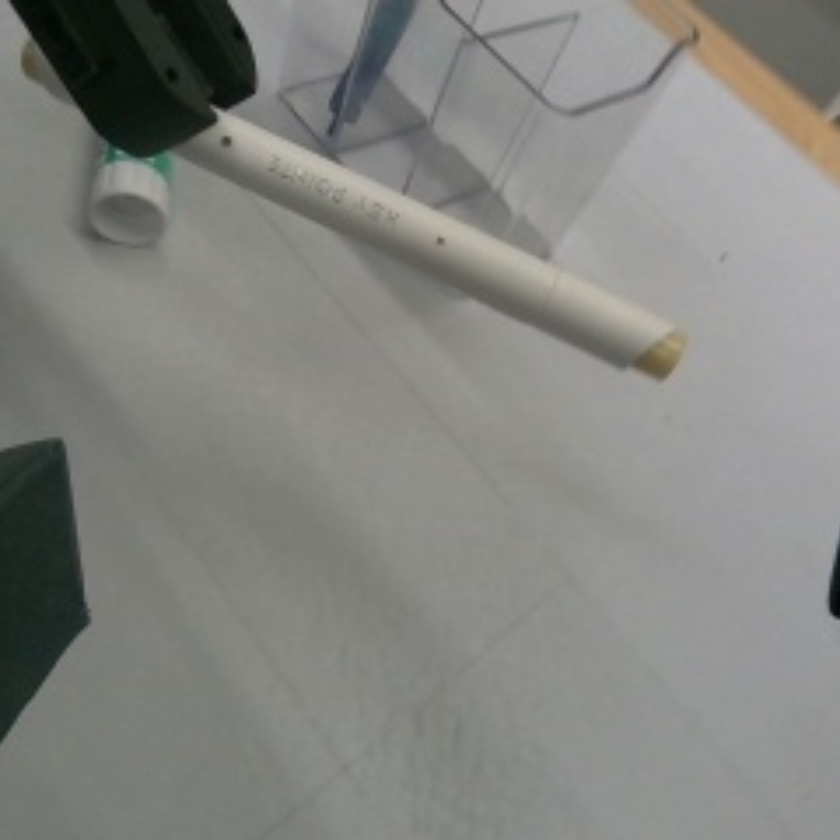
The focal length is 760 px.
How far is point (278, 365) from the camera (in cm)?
25.1
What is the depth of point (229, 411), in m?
0.238
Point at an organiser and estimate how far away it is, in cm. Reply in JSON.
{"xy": [502, 106], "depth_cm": 22.9}
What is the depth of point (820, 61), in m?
1.547
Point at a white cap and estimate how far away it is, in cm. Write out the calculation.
Pixel: (124, 197)
Edge pixels: (88, 189), (168, 202)
Apparent span = sqrt((168 - 88)^2 + (202 - 189)^2) = 81 px
Real span: about 2.5 cm
Distance = focal length * real span / apparent span = 760 * 2.5 / 81 = 23.5 cm
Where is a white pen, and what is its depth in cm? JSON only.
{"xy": [414, 229], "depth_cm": 14.9}
